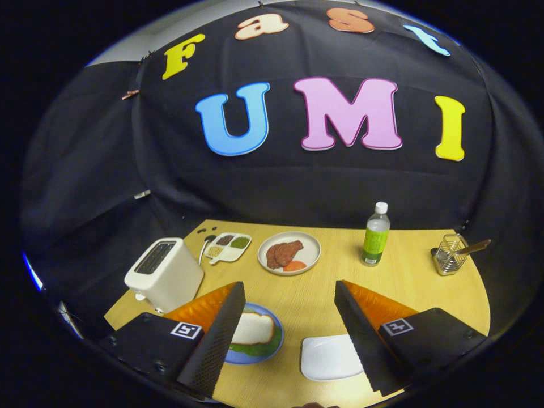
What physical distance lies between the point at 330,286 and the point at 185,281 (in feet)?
1.269

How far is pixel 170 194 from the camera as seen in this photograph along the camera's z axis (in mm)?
962

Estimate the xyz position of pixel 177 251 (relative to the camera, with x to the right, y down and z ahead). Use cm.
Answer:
(-24.9, 13.7, 42.3)

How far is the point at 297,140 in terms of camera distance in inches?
23.84

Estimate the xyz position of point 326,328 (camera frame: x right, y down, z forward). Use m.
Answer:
(0.110, 0.313, 0.307)

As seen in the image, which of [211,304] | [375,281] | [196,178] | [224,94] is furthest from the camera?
[196,178]

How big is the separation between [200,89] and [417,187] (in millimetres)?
986

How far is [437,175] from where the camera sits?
0.472 m

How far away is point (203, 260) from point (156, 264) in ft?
0.822

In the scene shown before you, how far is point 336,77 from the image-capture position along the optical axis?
44.2cm

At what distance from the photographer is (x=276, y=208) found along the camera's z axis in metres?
0.781

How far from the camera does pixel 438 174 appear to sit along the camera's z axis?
46.8cm

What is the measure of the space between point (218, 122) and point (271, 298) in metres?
0.737

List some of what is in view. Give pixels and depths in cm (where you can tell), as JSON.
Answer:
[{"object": "blue plate", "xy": [281, 330], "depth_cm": 30.8}, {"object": "bread slice", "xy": [254, 328], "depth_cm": 31.5}, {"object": "toaster", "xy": [164, 273], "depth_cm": 35.2}, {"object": "sectioned dish", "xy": [228, 247], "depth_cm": 64.5}, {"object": "wire holder", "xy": [449, 255]}, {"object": "bottle", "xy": [376, 233], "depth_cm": 40.1}]

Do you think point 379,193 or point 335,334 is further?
point 379,193

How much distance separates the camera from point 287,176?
69.1 cm

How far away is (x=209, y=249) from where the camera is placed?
0.651 metres

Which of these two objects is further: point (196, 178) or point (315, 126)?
point (196, 178)
